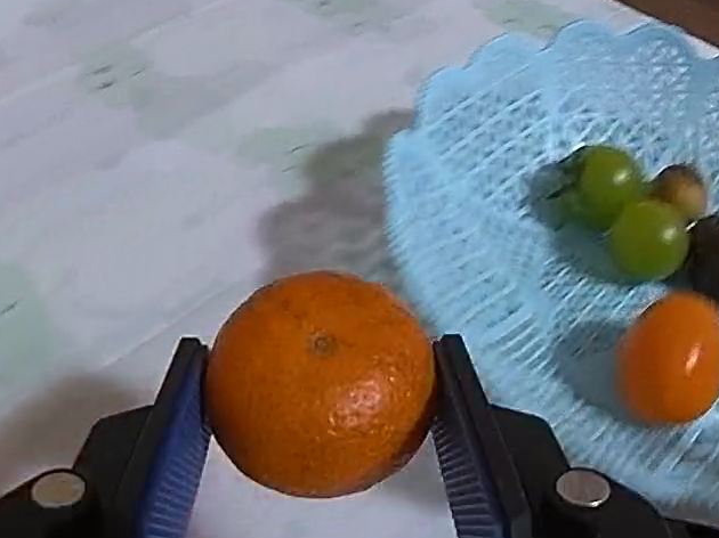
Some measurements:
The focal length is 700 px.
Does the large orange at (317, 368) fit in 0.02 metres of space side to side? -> No.
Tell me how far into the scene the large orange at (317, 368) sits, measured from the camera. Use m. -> About 0.101 metres.
